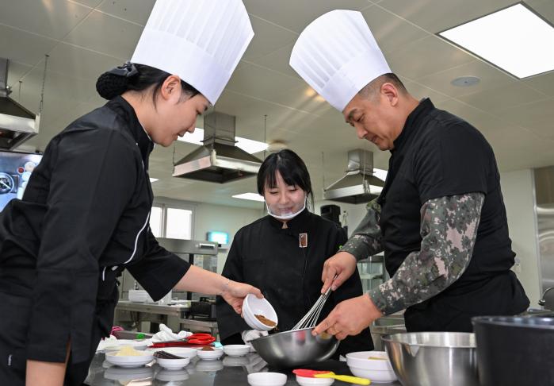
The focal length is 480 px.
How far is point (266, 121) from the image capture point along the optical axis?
18.2 ft

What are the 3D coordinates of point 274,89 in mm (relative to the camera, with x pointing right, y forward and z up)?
(-23, 4594, 992)

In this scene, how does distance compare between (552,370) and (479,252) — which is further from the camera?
(479,252)

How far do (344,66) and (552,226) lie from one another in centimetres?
708

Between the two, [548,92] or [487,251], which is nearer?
[487,251]

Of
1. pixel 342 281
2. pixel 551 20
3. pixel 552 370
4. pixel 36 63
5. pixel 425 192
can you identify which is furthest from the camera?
pixel 36 63

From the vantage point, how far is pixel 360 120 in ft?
5.21

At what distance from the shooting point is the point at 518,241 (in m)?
7.71

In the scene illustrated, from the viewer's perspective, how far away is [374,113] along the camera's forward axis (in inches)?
61.1

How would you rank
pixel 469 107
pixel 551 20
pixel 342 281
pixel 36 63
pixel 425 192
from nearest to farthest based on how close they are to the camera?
pixel 425 192, pixel 342 281, pixel 551 20, pixel 36 63, pixel 469 107

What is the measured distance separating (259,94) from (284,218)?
275cm

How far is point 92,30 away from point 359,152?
4059mm

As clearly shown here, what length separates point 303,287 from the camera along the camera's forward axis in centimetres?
205

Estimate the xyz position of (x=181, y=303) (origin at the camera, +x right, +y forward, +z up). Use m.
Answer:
(-1.05, 5.27, -1.22)

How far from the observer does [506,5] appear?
315 cm

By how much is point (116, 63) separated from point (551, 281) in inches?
270

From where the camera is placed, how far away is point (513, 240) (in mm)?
7672

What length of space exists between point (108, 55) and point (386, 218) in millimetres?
3251

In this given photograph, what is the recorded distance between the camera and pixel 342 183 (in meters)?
6.31

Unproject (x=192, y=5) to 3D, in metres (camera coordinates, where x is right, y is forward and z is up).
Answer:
(-0.25, 1.40, 0.55)

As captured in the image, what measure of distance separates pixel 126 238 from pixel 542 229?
7.85m

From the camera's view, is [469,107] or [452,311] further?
[469,107]

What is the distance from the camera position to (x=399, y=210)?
1.38m
